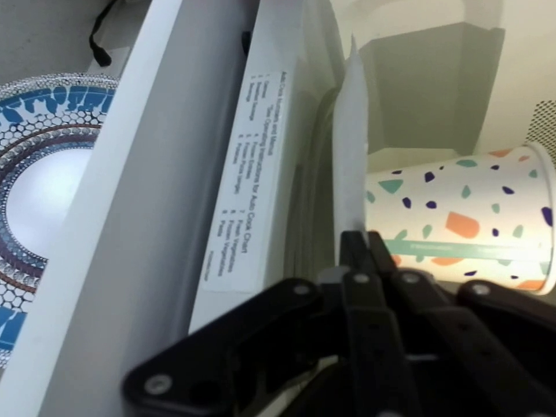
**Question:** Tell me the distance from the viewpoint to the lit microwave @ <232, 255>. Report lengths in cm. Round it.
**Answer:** 19

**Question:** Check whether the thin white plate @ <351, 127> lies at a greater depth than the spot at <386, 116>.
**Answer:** No.

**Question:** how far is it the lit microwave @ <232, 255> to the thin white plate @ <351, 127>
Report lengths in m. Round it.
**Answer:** 0.08

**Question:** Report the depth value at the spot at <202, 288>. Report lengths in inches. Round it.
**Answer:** 7

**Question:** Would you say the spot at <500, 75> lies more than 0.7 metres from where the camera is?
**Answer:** No.

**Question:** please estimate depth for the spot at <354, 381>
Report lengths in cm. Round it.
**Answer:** 8

